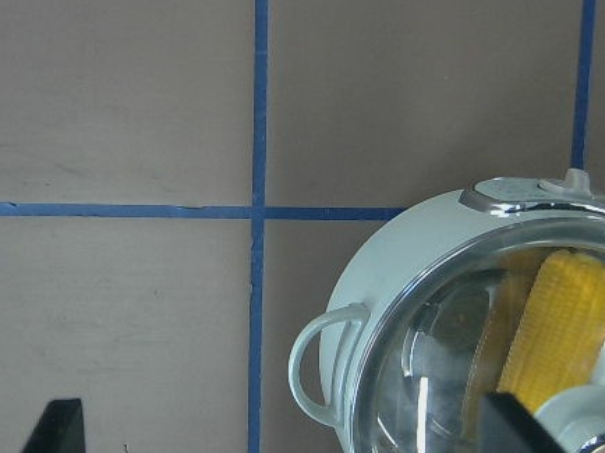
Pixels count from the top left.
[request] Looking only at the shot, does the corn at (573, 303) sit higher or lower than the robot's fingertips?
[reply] Higher
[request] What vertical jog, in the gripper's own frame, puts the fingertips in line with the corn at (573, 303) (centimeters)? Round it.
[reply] Down: 5 centimeters
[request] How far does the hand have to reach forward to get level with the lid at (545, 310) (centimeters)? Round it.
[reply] About 25 centimeters
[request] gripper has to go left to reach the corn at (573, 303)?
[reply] No
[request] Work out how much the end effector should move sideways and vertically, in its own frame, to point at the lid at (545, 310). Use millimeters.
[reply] Right: 193 millimeters; down: 53 millimeters
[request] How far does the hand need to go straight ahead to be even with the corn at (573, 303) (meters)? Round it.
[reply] About 0.24 meters
